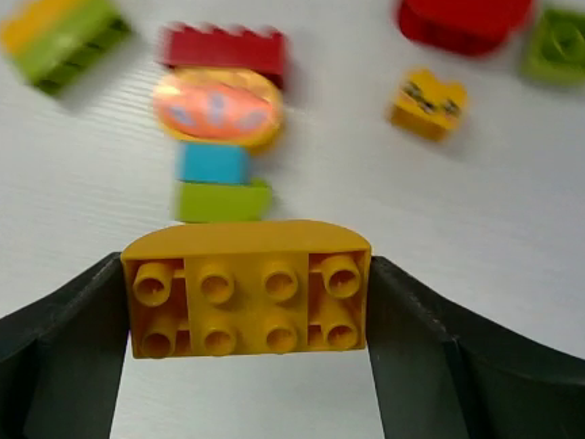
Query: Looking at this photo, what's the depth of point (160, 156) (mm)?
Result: 286
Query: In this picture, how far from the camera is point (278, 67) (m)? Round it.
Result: 0.25
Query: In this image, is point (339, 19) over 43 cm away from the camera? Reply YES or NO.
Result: NO
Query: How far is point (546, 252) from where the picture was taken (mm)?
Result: 273
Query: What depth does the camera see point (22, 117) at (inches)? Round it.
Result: 11
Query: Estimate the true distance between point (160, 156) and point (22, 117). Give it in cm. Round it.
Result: 9
